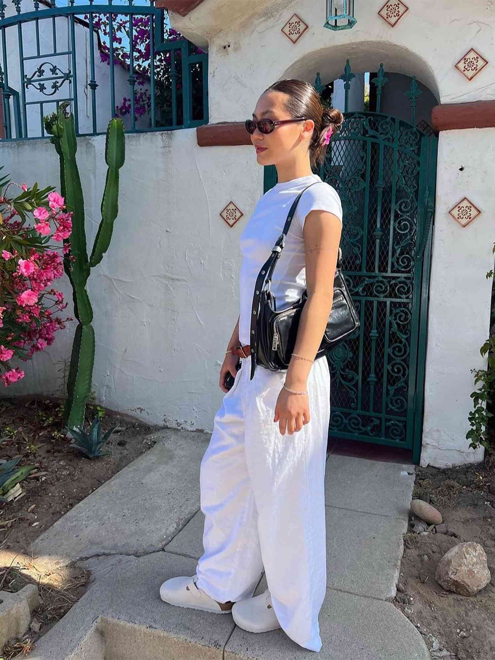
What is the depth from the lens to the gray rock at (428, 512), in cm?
306.6
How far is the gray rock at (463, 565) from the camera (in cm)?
248.4
